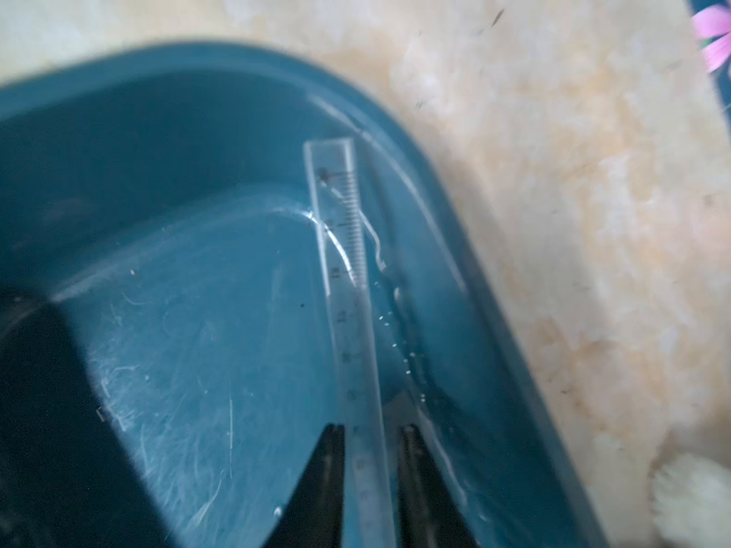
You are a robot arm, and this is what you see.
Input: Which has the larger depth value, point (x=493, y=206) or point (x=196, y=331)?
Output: point (x=493, y=206)
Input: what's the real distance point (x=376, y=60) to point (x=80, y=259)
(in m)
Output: 0.135
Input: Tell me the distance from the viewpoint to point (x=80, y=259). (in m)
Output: 0.101
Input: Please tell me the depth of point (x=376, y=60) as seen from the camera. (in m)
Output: 0.136
